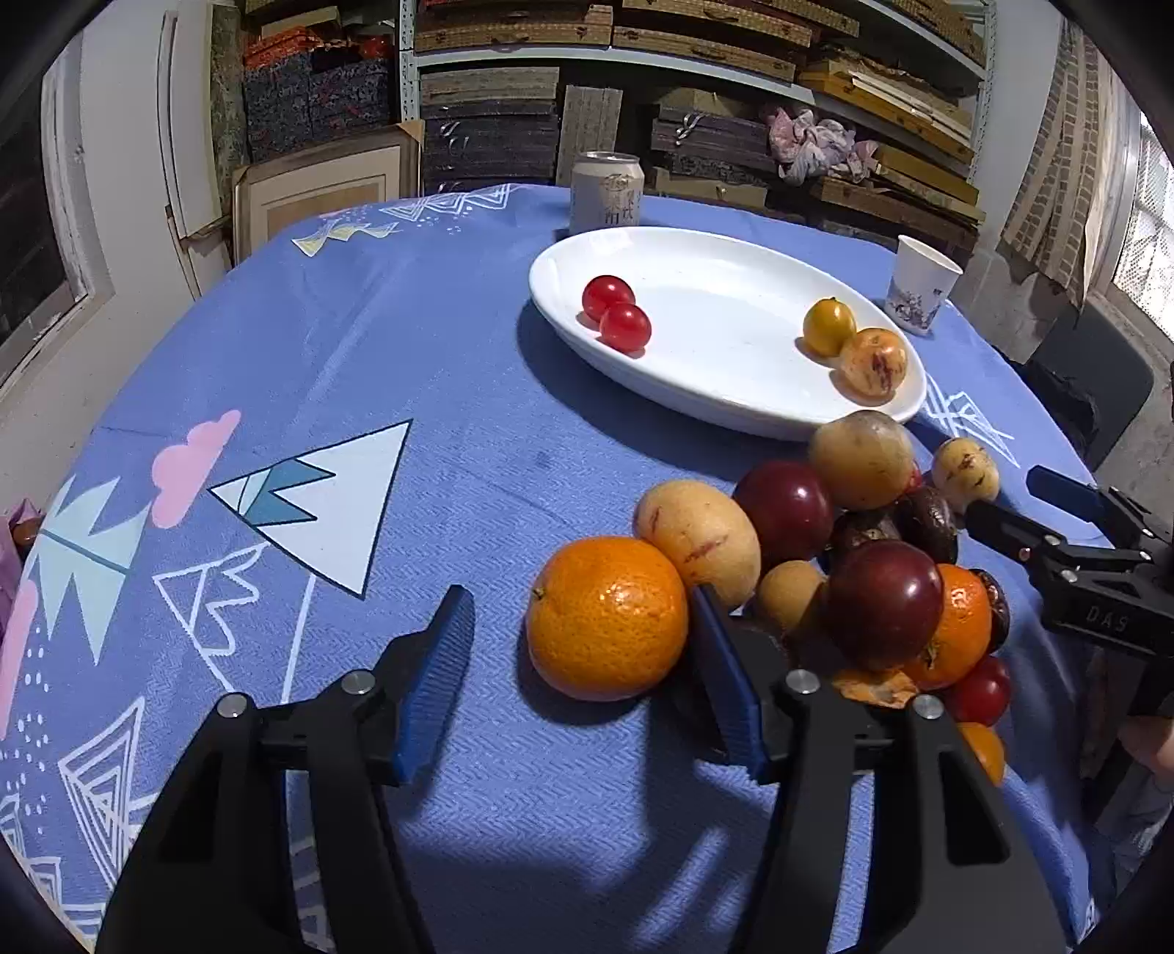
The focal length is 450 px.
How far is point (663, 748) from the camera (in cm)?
11.7
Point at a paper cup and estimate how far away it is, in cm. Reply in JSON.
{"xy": [923, 276], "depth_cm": 29.3}
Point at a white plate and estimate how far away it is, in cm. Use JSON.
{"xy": [727, 306], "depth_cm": 29.4}
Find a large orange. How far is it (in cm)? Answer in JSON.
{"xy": [609, 610], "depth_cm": 10.4}
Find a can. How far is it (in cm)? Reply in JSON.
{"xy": [605, 180], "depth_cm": 31.6}
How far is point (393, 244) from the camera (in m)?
0.370
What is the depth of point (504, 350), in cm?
24.5
